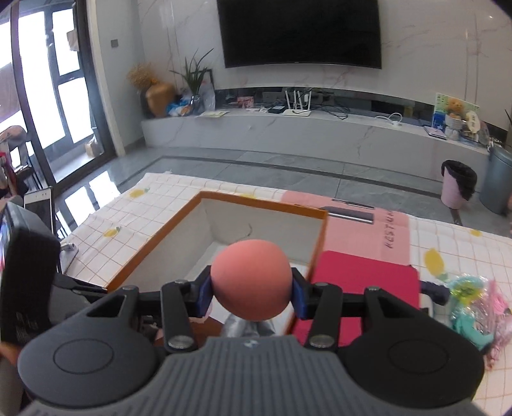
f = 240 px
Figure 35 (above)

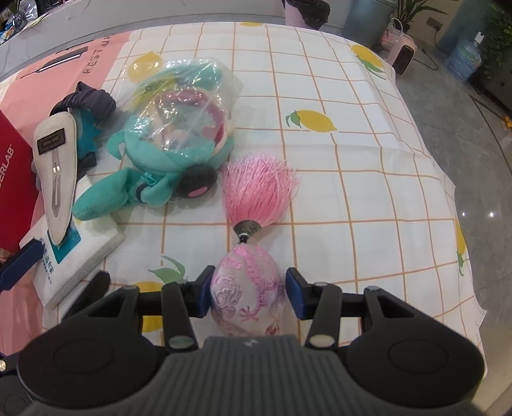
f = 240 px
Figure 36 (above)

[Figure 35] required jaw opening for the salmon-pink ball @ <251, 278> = 0.04 m
